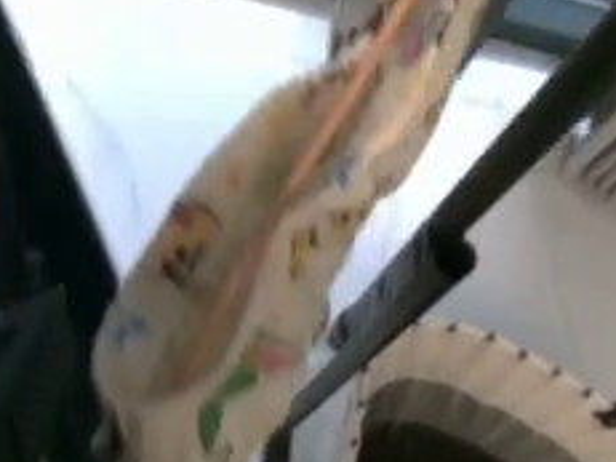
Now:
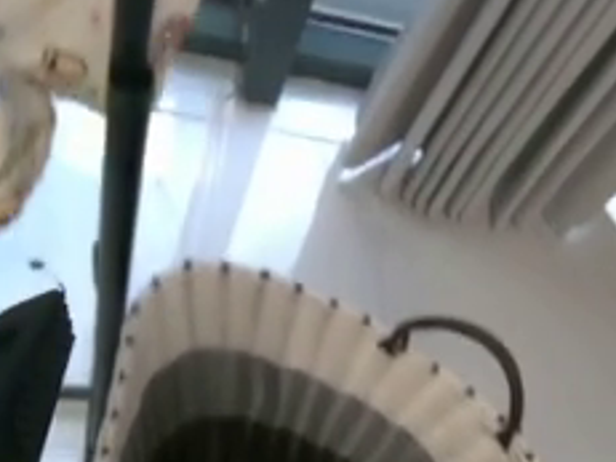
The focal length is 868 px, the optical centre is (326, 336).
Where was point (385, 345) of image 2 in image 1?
[600, 415]
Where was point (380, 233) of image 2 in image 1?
[556, 212]
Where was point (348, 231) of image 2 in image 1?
[522, 207]
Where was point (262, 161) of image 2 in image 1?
[445, 133]
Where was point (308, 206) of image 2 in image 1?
hidden
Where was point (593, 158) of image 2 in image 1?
out of view
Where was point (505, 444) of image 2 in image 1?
out of view
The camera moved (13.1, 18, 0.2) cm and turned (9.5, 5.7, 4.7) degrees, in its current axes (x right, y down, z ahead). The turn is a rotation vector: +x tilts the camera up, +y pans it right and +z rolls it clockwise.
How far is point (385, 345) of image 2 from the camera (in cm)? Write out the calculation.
Match in image 1: (600, 415)
Lens distortion: small
Corrected for the turn = (600, 415) rotated by (-9.5, -5.7, -4.7) degrees = (525, 540)
Parallax in y = 540 - 345 = 195 px
Pixels from centre = 540 - 336 = 204 px
Depth = (focal length * move down - pixels from centre * move ahead) / parallax = (868 * 18 - 204 * 0.2) / 195 = (15624 - 40.8) / 195 = 15583.2 / 195 = 79.9 cm
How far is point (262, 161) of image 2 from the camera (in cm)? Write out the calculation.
Match in image 1: (445, 133)
Lens distortion: small
Corrected for the turn = (445, 133) rotated by (-9.5, -5.7, -4.7) degrees = (345, 276)
Parallax in y = 276 - 161 = 115 px
Pixels from centre = 276 - 336 = -60 px
Depth = (focal length * move down - pixels from centre * move ahead) / parallax = (868 * 18 - (-60) * 0.2) / 115 = (15624 - (-12)) / 115 = 15636 / 115 = 136.0 cm
